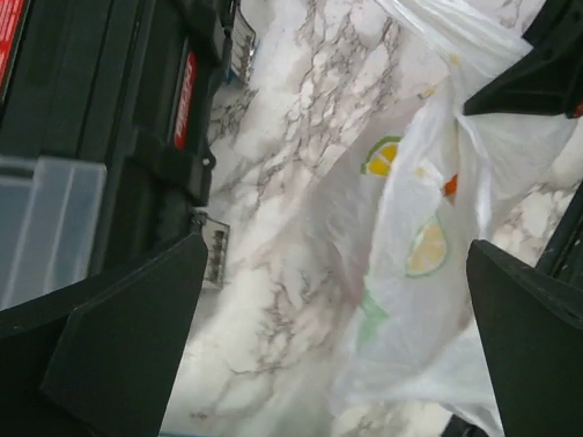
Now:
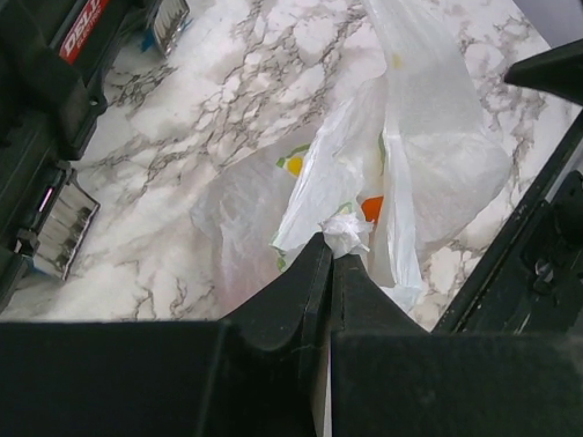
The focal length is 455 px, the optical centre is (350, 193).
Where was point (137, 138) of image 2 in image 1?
[242, 161]
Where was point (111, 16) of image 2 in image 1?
[200, 86]
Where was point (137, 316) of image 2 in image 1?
[277, 306]
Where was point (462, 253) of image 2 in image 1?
[552, 195]
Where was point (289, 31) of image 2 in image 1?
[347, 20]
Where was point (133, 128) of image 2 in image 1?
[237, 154]
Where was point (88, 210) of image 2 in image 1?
[221, 232]
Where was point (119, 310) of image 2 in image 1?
[263, 303]
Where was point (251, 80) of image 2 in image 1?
[322, 80]
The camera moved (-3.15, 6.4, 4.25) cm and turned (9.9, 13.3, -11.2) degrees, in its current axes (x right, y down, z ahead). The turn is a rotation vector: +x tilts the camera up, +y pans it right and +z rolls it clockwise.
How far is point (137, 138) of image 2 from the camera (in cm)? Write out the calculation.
Match in image 1: (242, 161)
Lens distortion: small
With the camera's turn undone = (242, 161) rotated by (-9.9, -13.3, 11.2) degrees = (124, 207)
Shift in y = 207 − 138 = 69 px
Pixels from centre = 207 − 193 = 14 px
Depth = (focal length × move down − pixels from centre × move ahead) ÷ shift = (455 × 6.4 − 14 × 4.25) ÷ 69 = (2912 − 59.5) ÷ 69 = 2852.5 ÷ 69 = 41.3 cm
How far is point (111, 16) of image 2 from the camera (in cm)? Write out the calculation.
Match in image 1: (200, 86)
Lens distortion: small
With the camera's turn undone = (200, 86) rotated by (-9.9, -13.3, 11.2) degrees = (97, 120)
Shift in y = 120 − 16 = 104 px
Pixels from centre = 120 − 193 = -73 px
Depth = (focal length × move down − pixels from centre × move ahead) ÷ shift = (455 × 6.4 − (-73) × 4.25) ÷ 104 = (2912 − (-310.25)) ÷ 104 = 3222.25 ÷ 104 = 31.0 cm
